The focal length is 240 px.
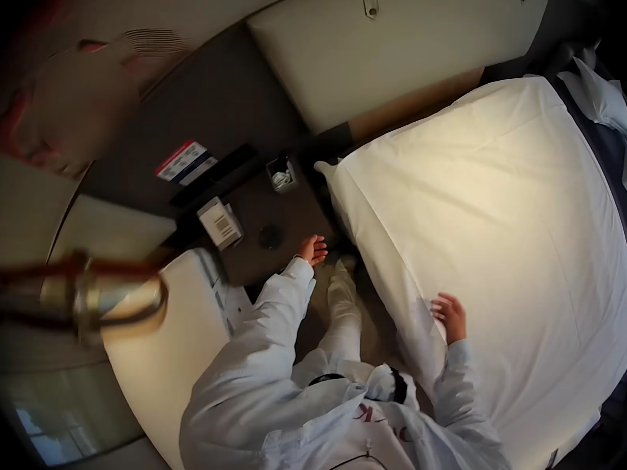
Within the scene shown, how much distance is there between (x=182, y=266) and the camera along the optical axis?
876 mm

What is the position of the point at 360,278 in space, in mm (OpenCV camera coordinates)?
(267, 246, 1328)

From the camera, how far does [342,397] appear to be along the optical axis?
25.4cm

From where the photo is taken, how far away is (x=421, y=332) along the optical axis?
68.2cm

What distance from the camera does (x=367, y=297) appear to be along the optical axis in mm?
1318

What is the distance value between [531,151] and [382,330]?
1.128 metres

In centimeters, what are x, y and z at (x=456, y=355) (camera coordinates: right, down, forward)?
(29.4, 25.4, 39.0)

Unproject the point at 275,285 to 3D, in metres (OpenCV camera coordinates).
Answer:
(-0.079, 0.105, 0.485)

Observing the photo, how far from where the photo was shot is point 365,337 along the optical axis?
1296mm

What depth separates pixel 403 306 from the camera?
0.710 metres

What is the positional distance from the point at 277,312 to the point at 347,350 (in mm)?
341

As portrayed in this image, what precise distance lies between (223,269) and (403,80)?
3.524ft

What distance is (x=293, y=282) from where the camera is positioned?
1.692ft

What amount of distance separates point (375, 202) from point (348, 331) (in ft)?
1.408

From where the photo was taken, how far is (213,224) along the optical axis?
3.086ft

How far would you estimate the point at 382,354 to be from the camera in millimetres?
1154

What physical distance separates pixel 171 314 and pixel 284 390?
798 millimetres

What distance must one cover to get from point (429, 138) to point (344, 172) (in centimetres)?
33.4
